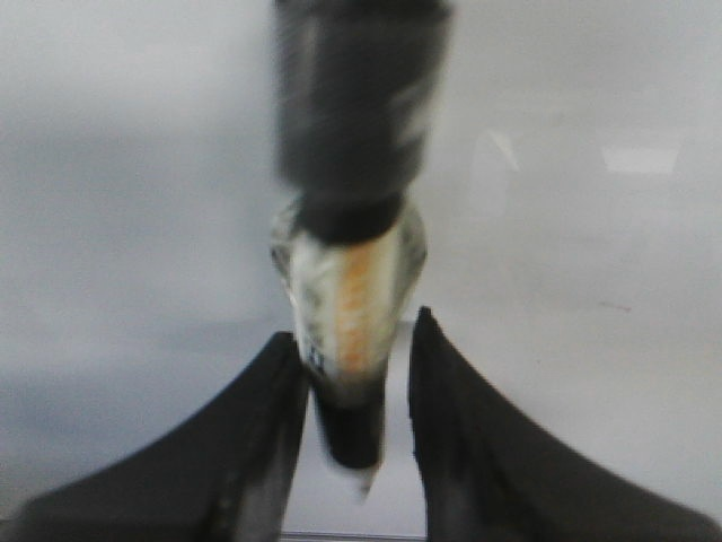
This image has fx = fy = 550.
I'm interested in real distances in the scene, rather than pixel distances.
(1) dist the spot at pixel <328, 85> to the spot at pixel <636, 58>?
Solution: approx. 4.8 cm
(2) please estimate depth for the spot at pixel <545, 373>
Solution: approx. 14.8 cm
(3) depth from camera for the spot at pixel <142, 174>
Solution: approx. 10.8 cm
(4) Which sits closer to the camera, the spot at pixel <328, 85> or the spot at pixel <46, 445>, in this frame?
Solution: the spot at pixel <328, 85>
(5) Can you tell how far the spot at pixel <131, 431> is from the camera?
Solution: approx. 18.2 cm
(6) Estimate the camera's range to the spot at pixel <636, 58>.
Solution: approx. 8.7 cm
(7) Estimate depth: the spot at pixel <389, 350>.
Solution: approx. 11.2 cm
